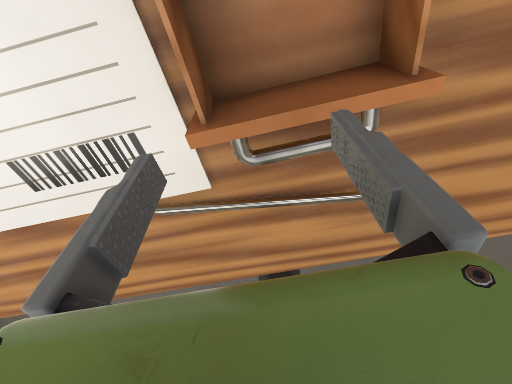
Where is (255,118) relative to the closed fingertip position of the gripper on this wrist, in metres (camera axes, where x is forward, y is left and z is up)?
(0.032, -0.008, 0.029)

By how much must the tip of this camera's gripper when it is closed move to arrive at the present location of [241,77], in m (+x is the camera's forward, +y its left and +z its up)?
(0.073, 0.005, 0.078)

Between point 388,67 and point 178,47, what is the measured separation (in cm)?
16.6

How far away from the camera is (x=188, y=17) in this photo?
0.188 meters

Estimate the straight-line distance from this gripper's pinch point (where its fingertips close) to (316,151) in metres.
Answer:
0.102

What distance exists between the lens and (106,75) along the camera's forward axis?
0.225 meters

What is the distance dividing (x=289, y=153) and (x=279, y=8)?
114 millimetres

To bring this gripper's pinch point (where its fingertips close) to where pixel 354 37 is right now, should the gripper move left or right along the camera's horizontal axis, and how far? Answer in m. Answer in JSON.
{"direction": "right", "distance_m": 0.091}

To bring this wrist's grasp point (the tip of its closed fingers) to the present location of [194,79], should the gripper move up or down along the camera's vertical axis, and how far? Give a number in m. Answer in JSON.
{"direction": "up", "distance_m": 0.058}

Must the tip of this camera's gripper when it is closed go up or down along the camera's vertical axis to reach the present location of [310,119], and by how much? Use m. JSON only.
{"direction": "up", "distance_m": 0.028}

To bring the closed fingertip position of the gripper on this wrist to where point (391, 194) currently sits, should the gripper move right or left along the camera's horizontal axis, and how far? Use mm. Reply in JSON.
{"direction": "right", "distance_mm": 53}

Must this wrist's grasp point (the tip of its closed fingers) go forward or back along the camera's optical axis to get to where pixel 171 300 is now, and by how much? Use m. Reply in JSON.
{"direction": "back", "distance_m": 0.094}

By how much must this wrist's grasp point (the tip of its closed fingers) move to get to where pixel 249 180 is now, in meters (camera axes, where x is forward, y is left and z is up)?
(0.169, 0.000, -0.010)

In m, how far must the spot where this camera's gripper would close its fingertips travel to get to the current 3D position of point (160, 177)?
0.053

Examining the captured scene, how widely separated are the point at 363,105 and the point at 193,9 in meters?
0.149

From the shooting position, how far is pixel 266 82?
0.221 m

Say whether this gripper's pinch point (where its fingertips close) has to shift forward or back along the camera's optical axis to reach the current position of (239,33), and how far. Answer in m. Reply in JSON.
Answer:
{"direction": "forward", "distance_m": 0.052}

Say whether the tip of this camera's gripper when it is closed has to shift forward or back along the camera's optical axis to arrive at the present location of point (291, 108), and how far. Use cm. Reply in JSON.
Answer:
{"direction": "forward", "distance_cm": 3.2}

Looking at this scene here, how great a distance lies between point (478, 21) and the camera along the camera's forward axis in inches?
8.49

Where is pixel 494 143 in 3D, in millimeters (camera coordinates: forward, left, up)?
(295, -293, 60)
